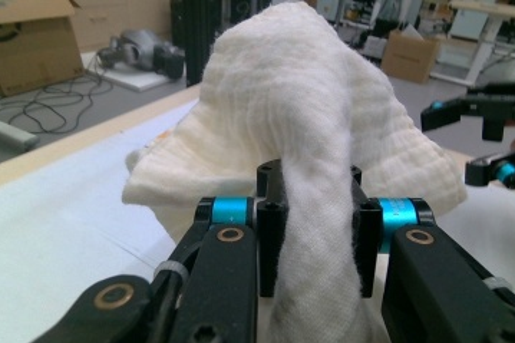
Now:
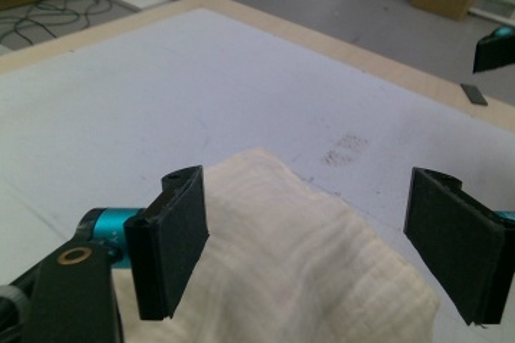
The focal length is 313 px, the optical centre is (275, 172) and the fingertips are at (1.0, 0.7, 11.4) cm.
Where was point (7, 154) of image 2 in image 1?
[93, 209]
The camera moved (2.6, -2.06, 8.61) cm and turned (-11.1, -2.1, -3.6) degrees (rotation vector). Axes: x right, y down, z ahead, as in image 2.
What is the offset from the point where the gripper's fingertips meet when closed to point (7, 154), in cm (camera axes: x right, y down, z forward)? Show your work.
In image 1: (93, 209)
Lens distortion: small
Without the rotation = (93, 209) rotated by (11.1, 2.1, 3.6) degrees = (108, 137)
Parallax in x = 108 − 7 = 101 px
Pixels from centre = 108 − 275 = -167 px
Depth = (focal length × move right − pixels from centre × move ahead) / parallax = (313 × 2.6 − (-167) × 8.61) / 101 = (813.8 − (-1437.87)) / 101 = 2251.67 / 101 = 22.3 cm
Right of the camera ≈ -19.3 cm
Down from the camera ≈ -1.3 cm
Offset = (right, down, depth) − fingertips = (-19.3, -1.3, 22.3) − (1.0, 0.7, 11.4) = (-20.3, -2.0, 10.9) cm
If I closed now, would that point be between the fingertips? no
